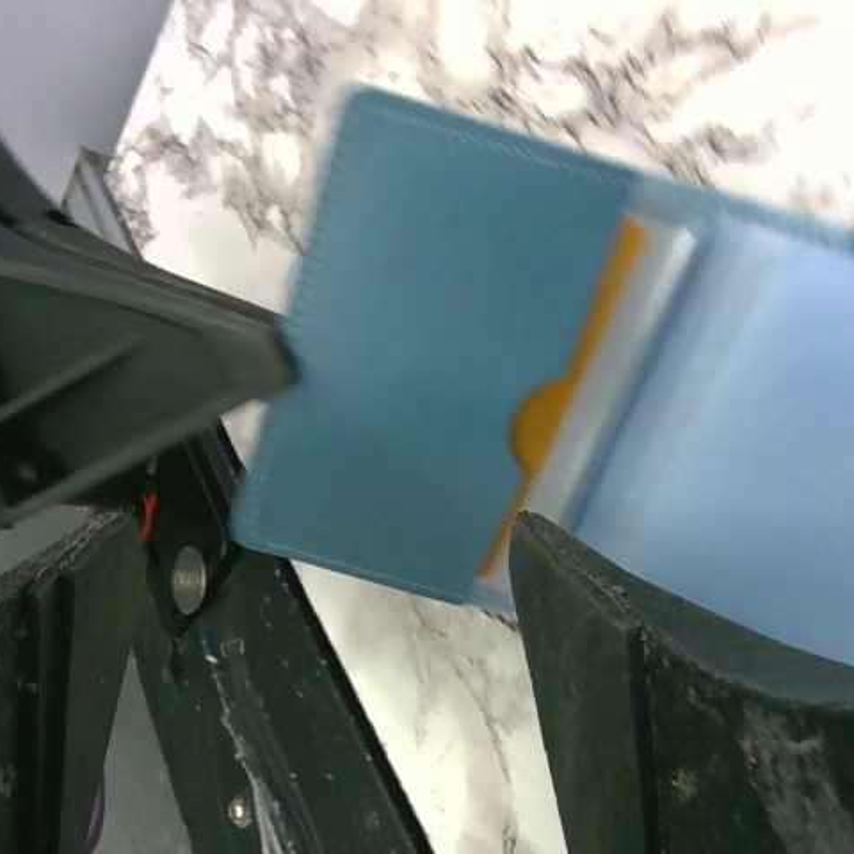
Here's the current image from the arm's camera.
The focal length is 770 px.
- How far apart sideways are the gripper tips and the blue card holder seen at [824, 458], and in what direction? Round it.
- It comes to 0.09 meters to the right.
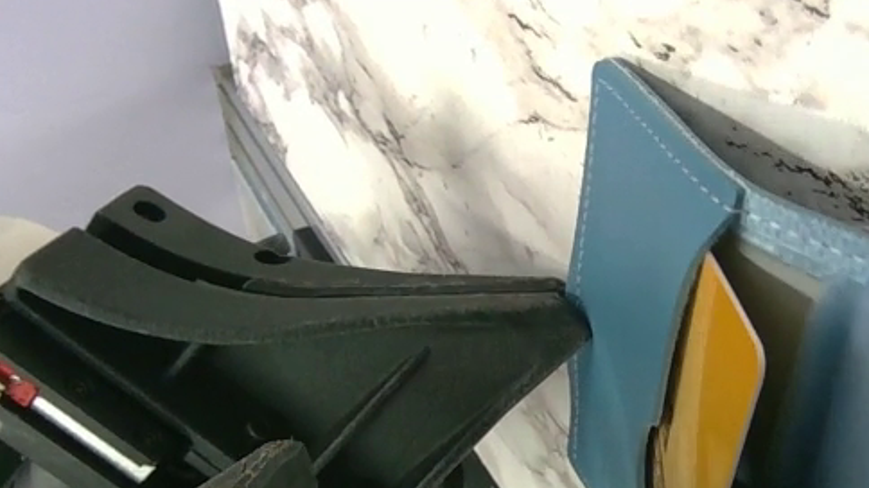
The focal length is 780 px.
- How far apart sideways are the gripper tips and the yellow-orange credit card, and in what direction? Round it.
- It comes to 0.04 meters to the right.
